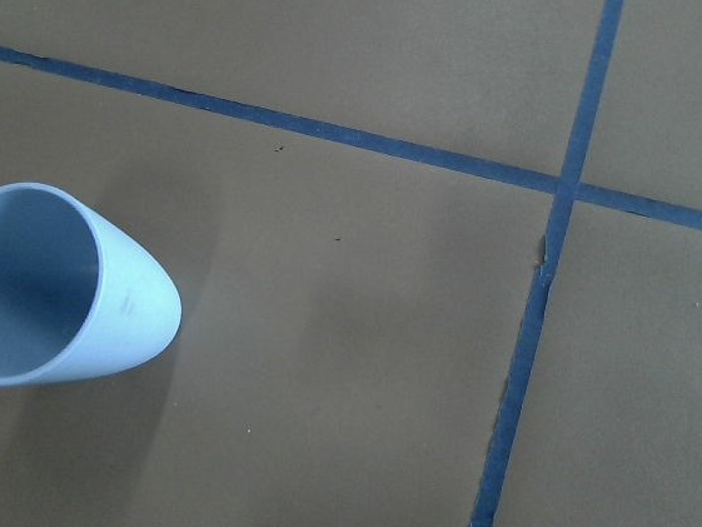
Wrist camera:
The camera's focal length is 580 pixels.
Question: which is nearer, pixel (402, 386) or pixel (103, 144)
Answer: pixel (402, 386)

Question: What distance is pixel (377, 299) from the camera at in millimeters? Roughly is fine.
Answer: 306

Question: Does pixel (502, 0) fall at a range of less than 200 mm from the camera?
Answer: No.

Question: distance pixel (293, 422) and pixel (103, 144)
[millimeters] Roughly is fine.
Answer: 201

Question: What's the range from the camera to pixel (293, 422) in millimeters? Roughly is fine.
Answer: 298

